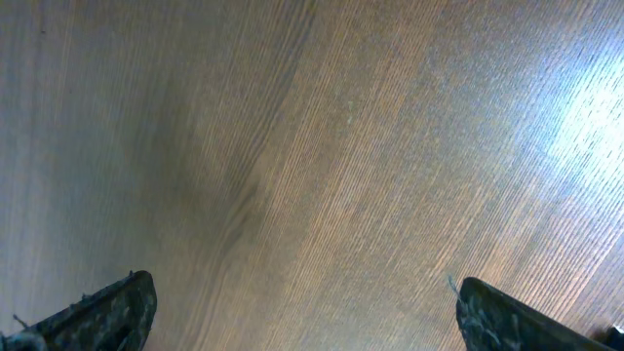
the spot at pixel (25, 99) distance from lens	0.403 meters
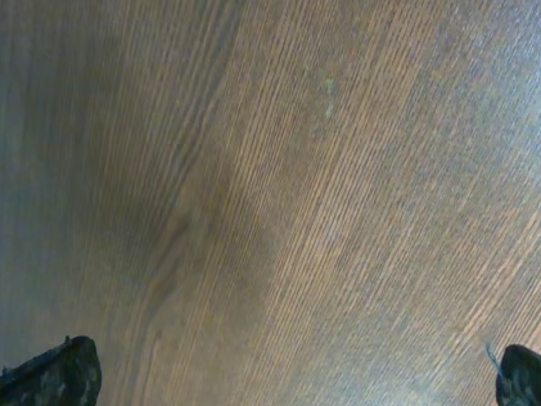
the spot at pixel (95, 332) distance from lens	0.332 meters
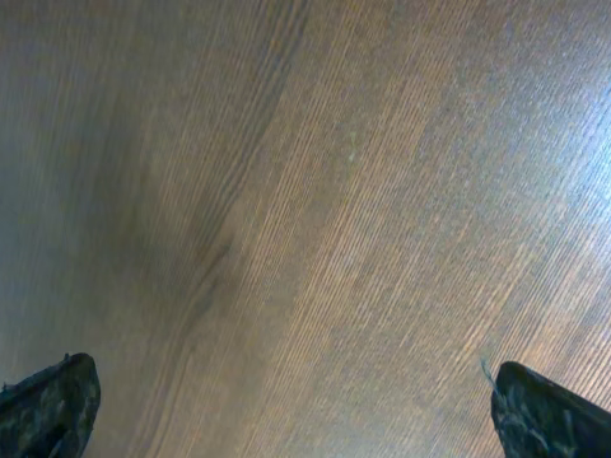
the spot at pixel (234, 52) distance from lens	0.297 meters
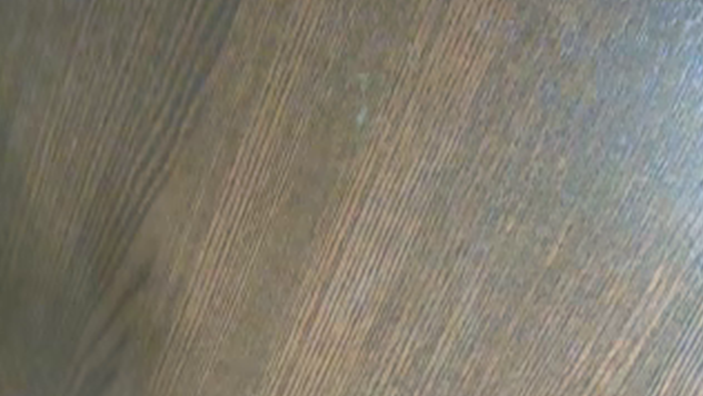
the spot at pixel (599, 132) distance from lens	0.274 meters
